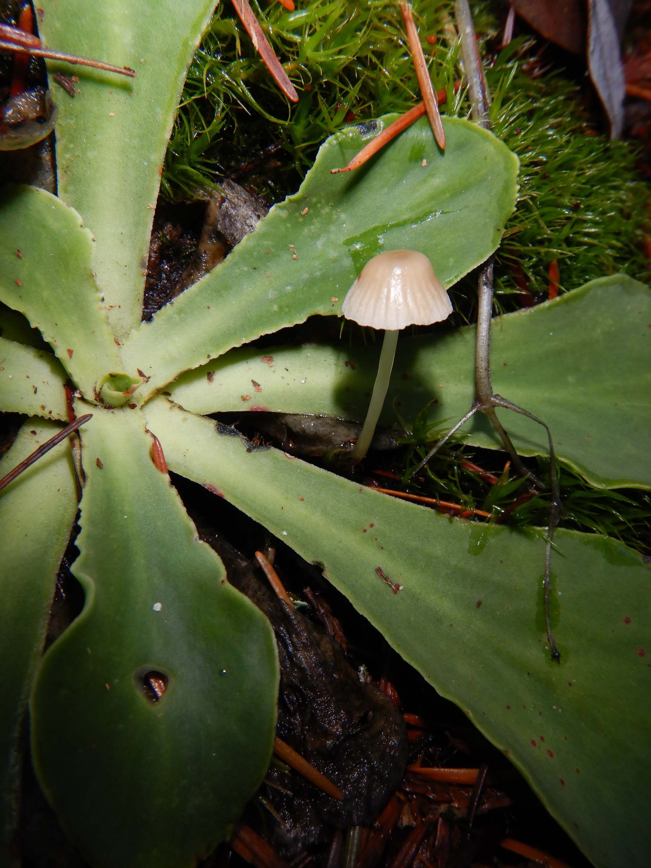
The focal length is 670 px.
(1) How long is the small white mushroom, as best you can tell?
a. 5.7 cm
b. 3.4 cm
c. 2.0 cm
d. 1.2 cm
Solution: b
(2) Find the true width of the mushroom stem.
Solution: 0.2 cm
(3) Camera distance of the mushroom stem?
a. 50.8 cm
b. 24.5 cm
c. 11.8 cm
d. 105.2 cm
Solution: c
